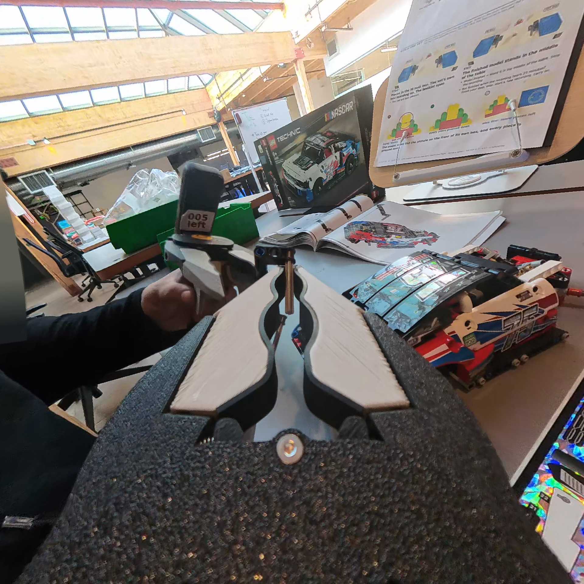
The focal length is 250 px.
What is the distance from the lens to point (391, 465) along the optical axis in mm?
49

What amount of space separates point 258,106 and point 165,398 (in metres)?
3.919

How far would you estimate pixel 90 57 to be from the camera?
4068 millimetres

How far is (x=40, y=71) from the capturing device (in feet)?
12.323

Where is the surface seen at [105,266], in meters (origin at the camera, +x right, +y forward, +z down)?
(-0.592, 0.776, -0.080)

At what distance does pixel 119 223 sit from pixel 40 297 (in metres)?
5.931

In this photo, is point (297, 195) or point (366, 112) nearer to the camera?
point (366, 112)

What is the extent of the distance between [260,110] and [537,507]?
3.941m

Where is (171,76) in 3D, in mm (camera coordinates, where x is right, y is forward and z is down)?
(-2360, 4807, -4222)

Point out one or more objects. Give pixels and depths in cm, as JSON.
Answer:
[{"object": "tan axle", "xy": [289, 286], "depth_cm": 13.2}, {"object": "open instruction booklet", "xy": [379, 230], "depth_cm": 46.0}]

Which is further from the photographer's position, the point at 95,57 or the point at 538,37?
the point at 95,57

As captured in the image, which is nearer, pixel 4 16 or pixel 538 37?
pixel 538 37

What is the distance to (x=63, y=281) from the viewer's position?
414.0 centimetres

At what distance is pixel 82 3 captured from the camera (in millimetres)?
3724

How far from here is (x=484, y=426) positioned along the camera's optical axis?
16.6 centimetres

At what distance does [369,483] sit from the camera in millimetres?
47

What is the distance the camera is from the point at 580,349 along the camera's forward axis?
18.6cm

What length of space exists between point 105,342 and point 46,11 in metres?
7.864
